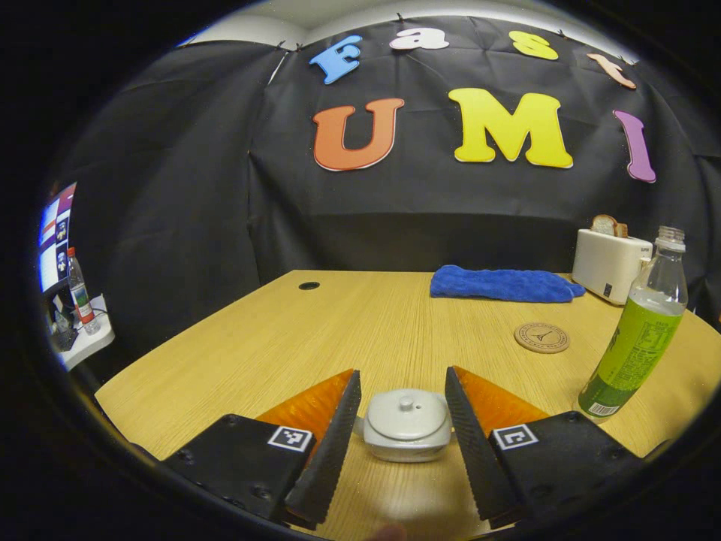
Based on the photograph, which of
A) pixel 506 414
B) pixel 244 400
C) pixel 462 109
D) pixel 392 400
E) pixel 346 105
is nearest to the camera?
pixel 506 414

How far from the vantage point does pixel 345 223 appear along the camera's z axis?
681 mm

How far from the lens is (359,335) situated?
346 mm

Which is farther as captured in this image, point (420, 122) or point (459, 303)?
point (420, 122)

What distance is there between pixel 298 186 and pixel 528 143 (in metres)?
0.681

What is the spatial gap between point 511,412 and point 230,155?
95.6 cm

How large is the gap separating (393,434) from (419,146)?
0.674 metres

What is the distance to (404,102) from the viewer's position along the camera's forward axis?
540 mm

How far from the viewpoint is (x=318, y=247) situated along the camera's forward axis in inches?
29.32

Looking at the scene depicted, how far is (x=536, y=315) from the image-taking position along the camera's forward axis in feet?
1.045

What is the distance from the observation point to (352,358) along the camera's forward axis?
289 mm

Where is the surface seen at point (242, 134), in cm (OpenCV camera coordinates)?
(-45.8, -55.4, 67.0)

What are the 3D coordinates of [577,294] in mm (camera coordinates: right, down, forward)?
(444, 55, 343)

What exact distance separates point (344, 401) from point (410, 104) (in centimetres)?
77.2

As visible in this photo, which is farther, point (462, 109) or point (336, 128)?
point (336, 128)

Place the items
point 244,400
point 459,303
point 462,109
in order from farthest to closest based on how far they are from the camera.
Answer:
point 462,109 > point 459,303 > point 244,400

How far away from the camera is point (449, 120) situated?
0.499 metres

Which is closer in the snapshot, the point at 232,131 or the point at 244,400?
the point at 244,400

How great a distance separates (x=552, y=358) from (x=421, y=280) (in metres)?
0.387

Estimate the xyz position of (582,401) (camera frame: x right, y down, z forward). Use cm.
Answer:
(18.8, 13.4, 10.9)

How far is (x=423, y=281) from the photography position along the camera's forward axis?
565mm

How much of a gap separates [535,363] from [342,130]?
80.1 cm

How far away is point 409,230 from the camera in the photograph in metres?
0.615
